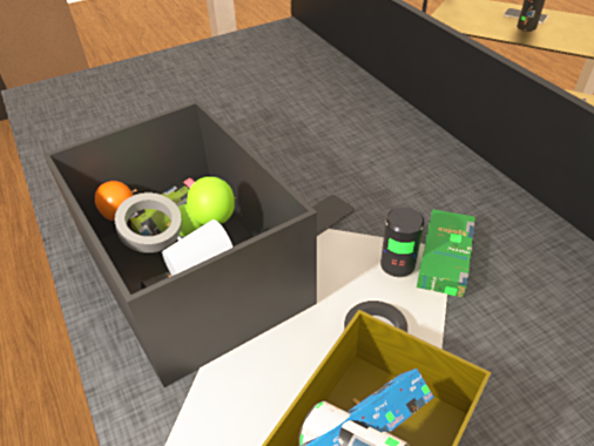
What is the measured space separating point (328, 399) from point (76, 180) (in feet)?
1.975

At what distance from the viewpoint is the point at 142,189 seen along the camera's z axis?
41.79 inches

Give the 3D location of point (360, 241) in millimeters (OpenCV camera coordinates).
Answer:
(128, 37, 1047)

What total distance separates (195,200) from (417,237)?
0.382 m

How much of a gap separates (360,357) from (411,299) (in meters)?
0.161

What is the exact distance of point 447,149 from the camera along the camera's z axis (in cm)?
126.9

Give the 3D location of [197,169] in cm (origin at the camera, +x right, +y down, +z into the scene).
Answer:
(-21.0, -11.2, 111.3)

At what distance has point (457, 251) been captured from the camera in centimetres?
96.3

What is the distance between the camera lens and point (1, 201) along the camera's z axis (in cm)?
259.9

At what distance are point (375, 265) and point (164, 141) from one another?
1.552ft

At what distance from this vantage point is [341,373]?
805 mm

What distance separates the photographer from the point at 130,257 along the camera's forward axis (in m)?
1.028

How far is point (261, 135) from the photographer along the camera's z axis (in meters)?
1.338

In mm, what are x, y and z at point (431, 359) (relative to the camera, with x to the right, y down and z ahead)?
(192, 195, 736)

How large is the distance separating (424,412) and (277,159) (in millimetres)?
701

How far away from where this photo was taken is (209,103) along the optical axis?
145.9cm

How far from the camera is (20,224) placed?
2.466 m
